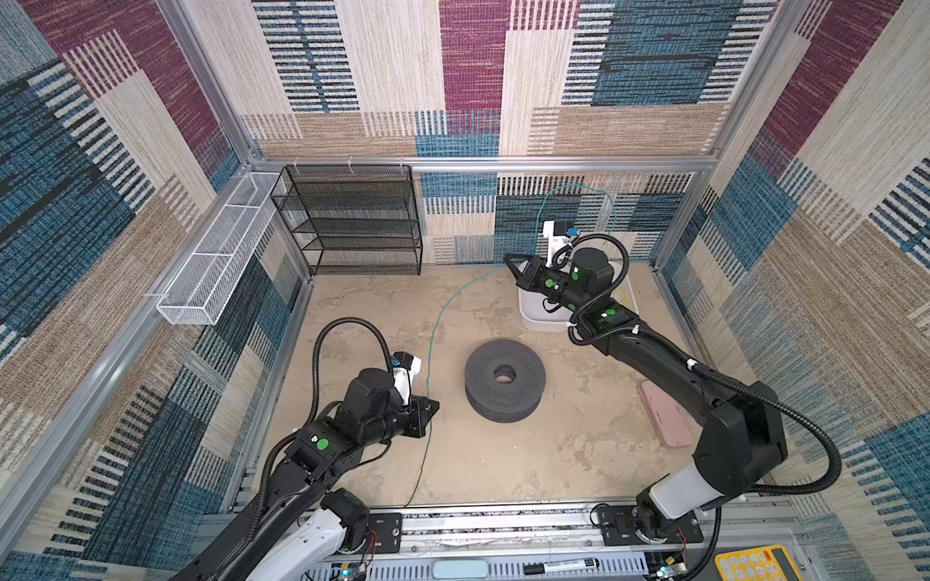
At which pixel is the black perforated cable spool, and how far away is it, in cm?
(517, 400), 86.1 cm
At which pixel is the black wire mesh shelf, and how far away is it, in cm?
(343, 220), 112.7 cm
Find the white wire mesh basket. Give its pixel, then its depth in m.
(191, 298), 0.702 m
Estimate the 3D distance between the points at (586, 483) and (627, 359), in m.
0.38
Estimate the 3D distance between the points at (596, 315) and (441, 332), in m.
0.54
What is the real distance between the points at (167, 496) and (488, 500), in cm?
61.3
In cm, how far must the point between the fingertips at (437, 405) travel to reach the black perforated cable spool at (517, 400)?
21.9
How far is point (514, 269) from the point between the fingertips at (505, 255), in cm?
4.3
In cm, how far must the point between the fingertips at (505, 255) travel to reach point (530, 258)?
7.0
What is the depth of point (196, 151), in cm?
78.3
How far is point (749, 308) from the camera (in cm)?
88.4
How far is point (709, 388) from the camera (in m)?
0.47
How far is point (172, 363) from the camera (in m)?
0.70
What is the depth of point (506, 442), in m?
0.86
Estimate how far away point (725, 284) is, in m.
0.96
